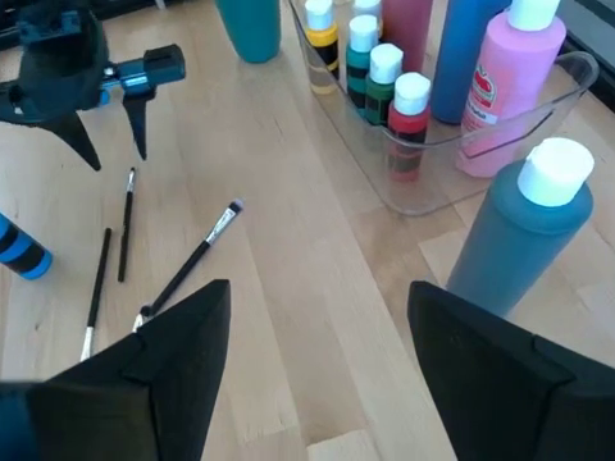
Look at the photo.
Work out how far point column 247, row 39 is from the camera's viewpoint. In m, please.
approx. 0.497 m
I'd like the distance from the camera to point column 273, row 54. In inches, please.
approx. 20.7 in
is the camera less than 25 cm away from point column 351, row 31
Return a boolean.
false
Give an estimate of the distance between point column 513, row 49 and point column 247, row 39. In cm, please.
approx. 31.7 cm
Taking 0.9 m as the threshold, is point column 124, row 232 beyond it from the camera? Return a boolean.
false
